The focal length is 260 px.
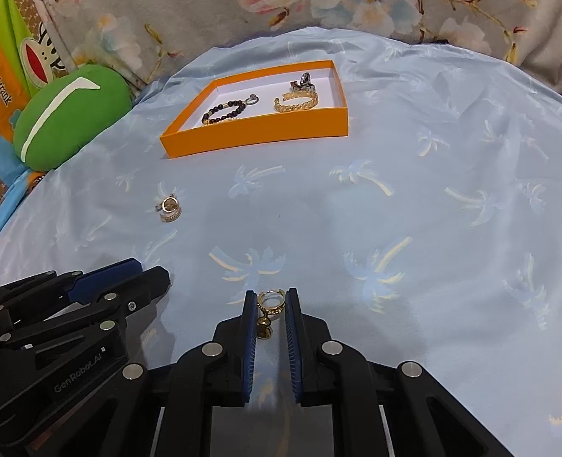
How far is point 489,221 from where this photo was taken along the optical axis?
13.8 centimetres

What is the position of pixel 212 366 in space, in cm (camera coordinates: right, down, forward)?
(-2.1, 4.2, 6.9)

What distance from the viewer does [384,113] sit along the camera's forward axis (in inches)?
10.24

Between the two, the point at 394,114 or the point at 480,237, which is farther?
the point at 394,114

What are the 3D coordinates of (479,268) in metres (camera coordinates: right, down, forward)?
(0.119, 0.023, 0.120)

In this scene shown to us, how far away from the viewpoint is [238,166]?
23.5 centimetres

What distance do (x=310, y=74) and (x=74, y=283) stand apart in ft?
1.362

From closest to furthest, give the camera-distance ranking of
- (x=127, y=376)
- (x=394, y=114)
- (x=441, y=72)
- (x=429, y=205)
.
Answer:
(x=127, y=376) → (x=429, y=205) → (x=394, y=114) → (x=441, y=72)

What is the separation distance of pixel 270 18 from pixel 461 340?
583mm

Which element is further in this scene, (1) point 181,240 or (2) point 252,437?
(1) point 181,240

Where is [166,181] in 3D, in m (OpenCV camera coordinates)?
(-0.118, -0.050, 0.247)

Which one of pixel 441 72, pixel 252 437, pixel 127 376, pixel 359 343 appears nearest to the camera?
pixel 127 376

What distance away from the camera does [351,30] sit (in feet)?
1.222

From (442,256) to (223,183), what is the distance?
181mm

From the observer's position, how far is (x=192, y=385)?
59 mm

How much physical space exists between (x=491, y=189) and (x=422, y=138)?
8.8cm

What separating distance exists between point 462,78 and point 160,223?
1.449ft

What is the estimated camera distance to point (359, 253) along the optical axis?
14.7cm

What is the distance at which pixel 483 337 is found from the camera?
9.4 cm

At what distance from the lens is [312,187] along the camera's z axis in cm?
19.6

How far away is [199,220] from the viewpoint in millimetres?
194

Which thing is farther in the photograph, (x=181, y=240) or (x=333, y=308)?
(x=181, y=240)

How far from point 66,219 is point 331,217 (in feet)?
1.066
